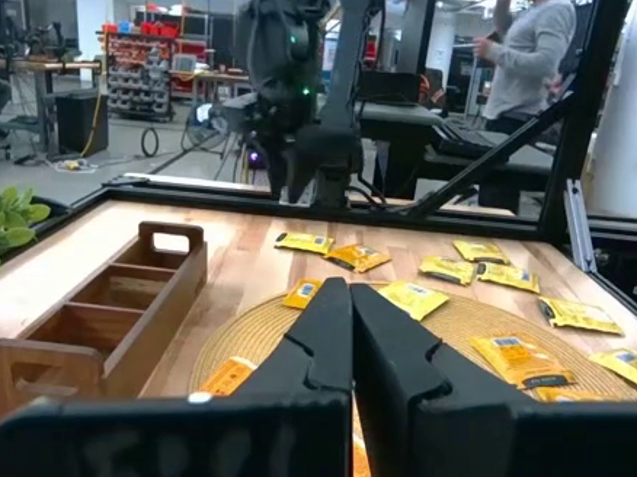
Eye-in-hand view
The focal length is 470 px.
Relative to the hand, does the wooden box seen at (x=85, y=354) fall on the left or right? Answer: left
In its own camera frame, must the tool tip rise or drop to point straight at the wooden box? Answer: down
From the fingertips, how far forward (along the gripper axis) is the wooden box? Answer: approx. 154 mm
